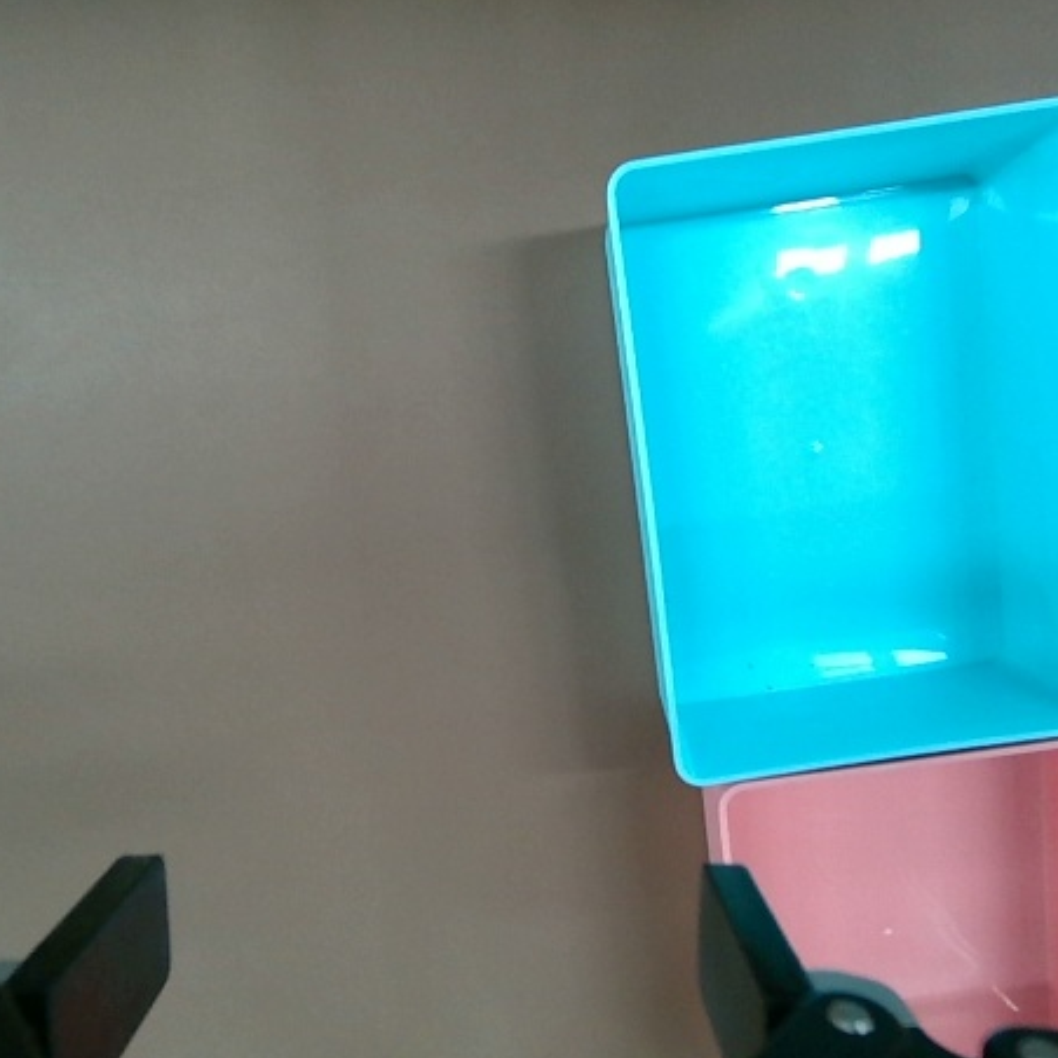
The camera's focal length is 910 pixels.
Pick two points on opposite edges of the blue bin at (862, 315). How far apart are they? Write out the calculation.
True size ≈ 32.0 cm
Edges: (849, 130), (924, 752)
Size in the image = √((924 - 849)² + (752 - 130)²) = 627 px
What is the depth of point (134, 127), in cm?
52.8
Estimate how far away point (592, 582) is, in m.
0.570
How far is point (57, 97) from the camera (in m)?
0.525
